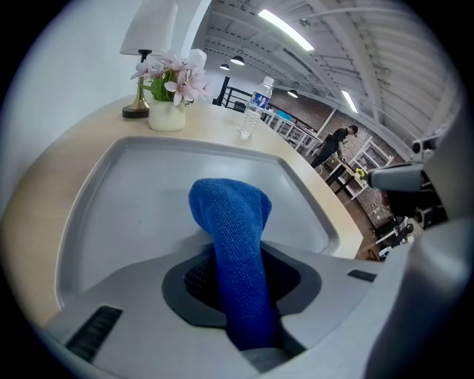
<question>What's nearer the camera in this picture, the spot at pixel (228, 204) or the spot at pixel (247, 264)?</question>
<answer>the spot at pixel (247, 264)</answer>
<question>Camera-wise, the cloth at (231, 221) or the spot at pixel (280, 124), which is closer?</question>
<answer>the cloth at (231, 221)</answer>
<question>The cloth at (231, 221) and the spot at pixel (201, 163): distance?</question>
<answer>5.4 inches</answer>
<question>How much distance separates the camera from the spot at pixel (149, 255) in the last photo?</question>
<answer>3.2 inches</answer>
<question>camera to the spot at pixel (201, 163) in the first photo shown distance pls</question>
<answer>7.5 inches</answer>
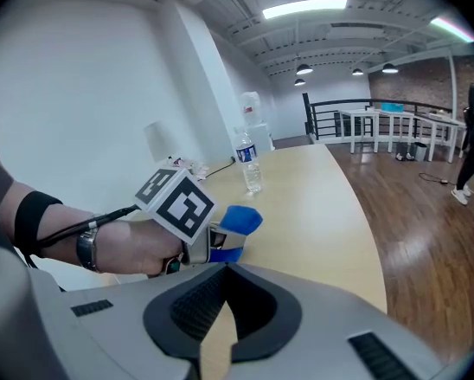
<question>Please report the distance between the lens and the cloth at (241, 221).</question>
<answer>10.4 inches</answer>
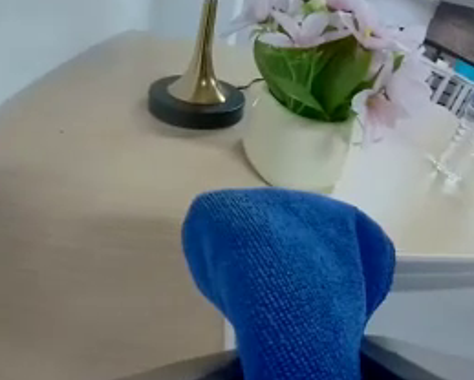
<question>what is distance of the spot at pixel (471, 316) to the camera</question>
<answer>6.3 inches</answer>
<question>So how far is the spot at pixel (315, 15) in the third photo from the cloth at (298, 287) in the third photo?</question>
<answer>8.7 inches</answer>
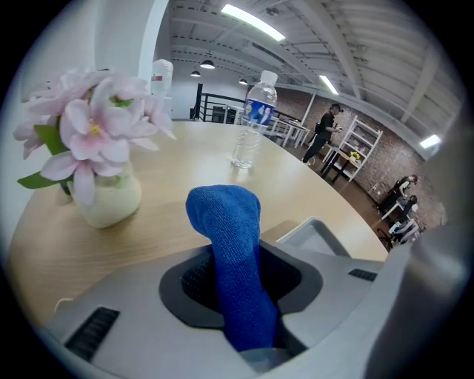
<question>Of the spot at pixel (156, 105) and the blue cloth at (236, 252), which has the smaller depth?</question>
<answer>the blue cloth at (236, 252)</answer>
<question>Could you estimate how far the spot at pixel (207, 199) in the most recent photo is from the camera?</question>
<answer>4.0 inches</answer>
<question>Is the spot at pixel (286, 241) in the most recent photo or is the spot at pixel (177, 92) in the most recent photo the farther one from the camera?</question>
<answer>the spot at pixel (177, 92) in the most recent photo</answer>
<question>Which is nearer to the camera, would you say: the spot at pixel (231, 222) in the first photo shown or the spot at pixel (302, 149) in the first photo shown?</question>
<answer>the spot at pixel (231, 222) in the first photo shown</answer>
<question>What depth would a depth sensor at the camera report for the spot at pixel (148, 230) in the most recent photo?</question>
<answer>4.9 inches</answer>
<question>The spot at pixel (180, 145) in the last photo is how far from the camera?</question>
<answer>12.6 inches</answer>
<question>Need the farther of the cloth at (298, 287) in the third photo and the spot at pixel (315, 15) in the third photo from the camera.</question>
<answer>the spot at pixel (315, 15) in the third photo</answer>
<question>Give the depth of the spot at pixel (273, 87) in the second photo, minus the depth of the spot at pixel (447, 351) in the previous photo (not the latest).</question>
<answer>169.2 inches</answer>
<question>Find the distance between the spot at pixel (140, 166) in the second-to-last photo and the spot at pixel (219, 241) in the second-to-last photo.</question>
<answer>8.3 inches</answer>
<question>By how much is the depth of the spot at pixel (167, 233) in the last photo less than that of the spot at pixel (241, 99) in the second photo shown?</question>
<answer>59.2 inches</answer>
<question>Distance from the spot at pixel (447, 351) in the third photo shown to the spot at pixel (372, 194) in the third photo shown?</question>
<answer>7.6 inches</answer>
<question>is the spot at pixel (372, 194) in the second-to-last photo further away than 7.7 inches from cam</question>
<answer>yes</answer>
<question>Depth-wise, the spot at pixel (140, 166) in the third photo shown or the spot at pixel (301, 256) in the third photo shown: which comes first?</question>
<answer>the spot at pixel (301, 256) in the third photo shown</answer>
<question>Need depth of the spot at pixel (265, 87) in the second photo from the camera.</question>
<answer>181.5 inches</answer>
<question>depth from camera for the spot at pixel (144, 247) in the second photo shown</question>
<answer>4.8 inches</answer>
